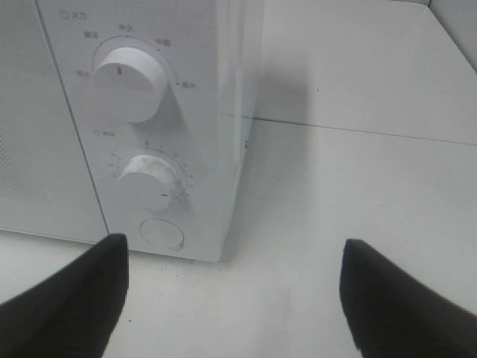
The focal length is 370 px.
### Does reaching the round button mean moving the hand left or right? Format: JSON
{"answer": "left"}

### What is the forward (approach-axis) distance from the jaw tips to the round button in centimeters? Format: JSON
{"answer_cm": 15}

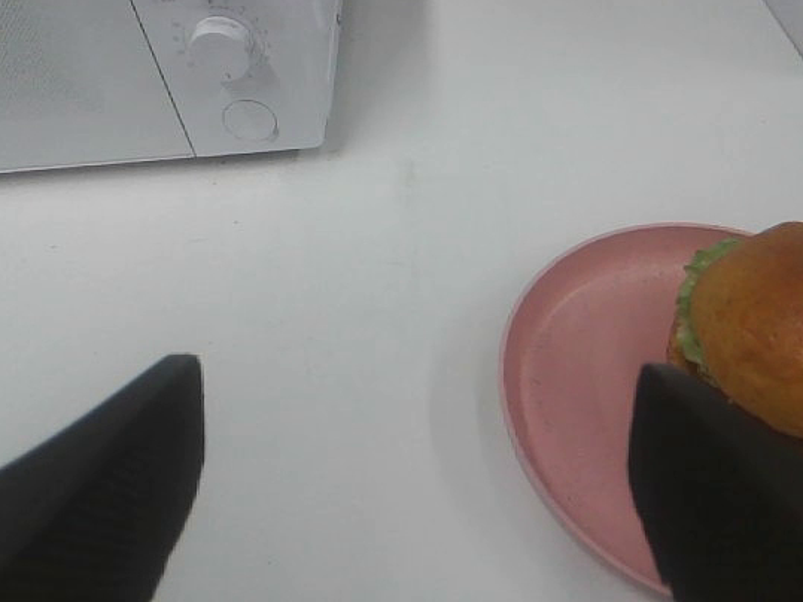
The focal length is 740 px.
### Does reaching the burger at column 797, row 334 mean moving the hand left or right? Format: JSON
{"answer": "right"}

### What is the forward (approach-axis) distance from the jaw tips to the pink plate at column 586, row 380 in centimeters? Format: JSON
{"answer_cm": 23}

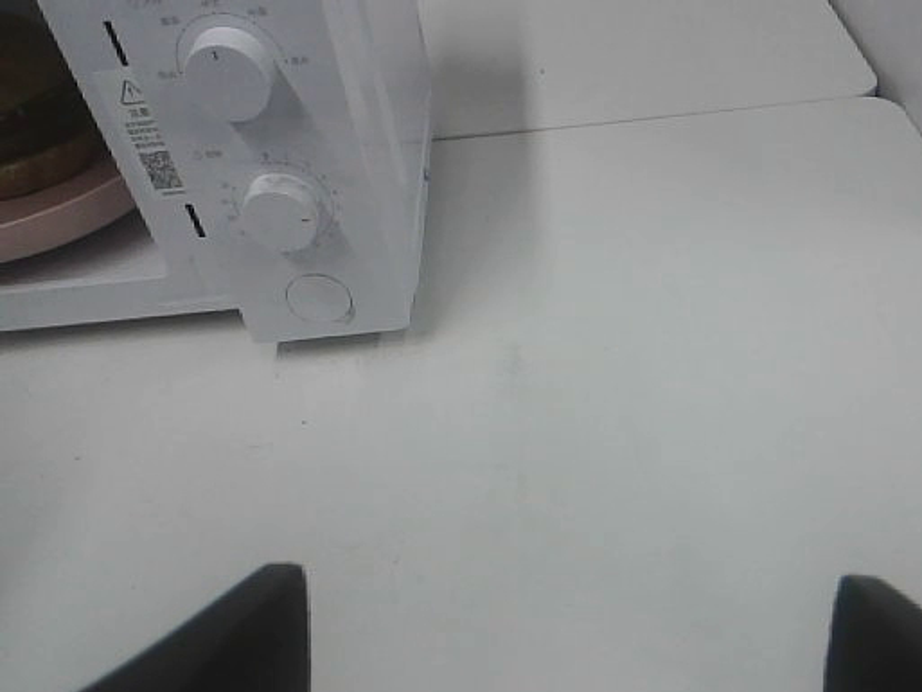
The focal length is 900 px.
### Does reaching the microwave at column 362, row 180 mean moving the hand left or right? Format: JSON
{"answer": "left"}

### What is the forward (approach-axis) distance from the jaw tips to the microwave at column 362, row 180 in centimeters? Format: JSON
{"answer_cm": 36}

